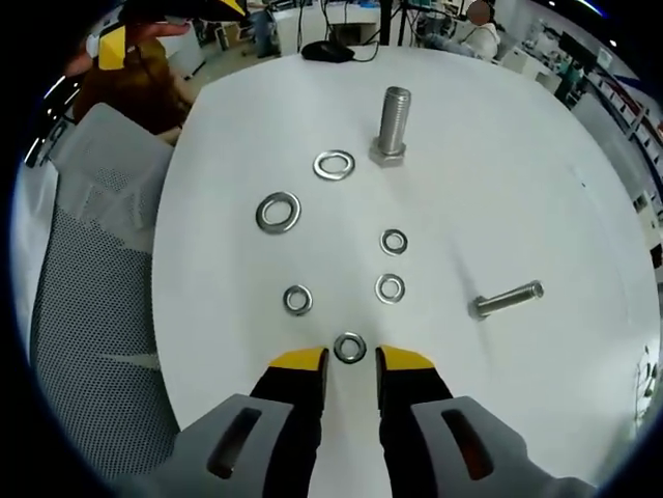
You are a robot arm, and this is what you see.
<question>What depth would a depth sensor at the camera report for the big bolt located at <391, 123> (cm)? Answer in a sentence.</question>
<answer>Its depth is about 14.0 centimetres.</answer>
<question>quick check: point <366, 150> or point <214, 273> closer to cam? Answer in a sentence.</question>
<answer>Point <214, 273> is closer.</answer>
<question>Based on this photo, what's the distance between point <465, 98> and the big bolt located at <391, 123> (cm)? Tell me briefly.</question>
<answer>Looks like 23.0 centimetres.</answer>
